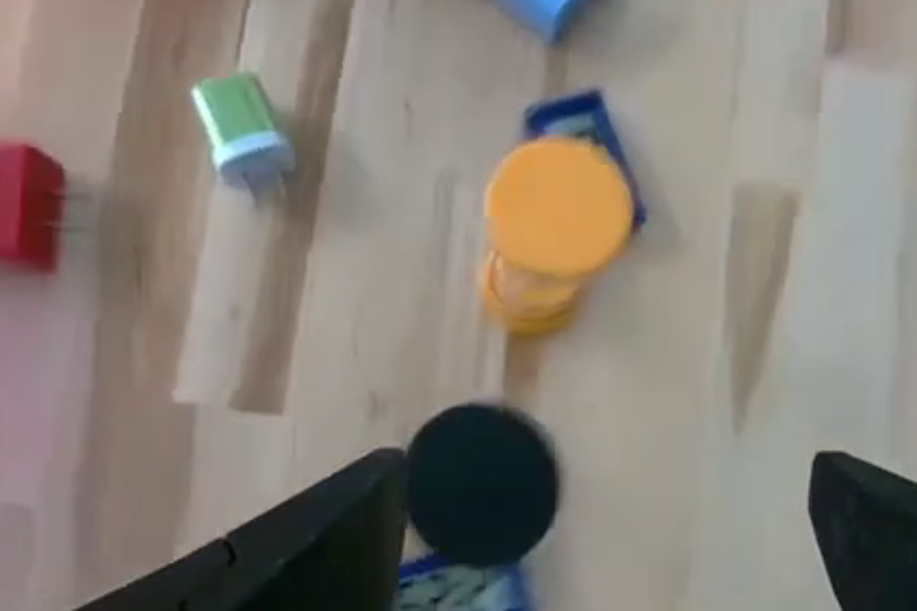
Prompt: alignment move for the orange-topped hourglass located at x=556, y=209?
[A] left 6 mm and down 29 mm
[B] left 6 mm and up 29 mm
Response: [B]

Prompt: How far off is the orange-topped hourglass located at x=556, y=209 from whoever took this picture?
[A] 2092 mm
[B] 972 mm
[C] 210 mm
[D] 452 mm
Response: [C]

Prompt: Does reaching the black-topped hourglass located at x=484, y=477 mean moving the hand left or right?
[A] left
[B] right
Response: [A]

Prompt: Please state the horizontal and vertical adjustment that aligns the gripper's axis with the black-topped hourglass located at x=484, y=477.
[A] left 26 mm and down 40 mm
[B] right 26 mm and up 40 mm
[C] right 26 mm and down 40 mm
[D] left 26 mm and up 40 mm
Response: [A]

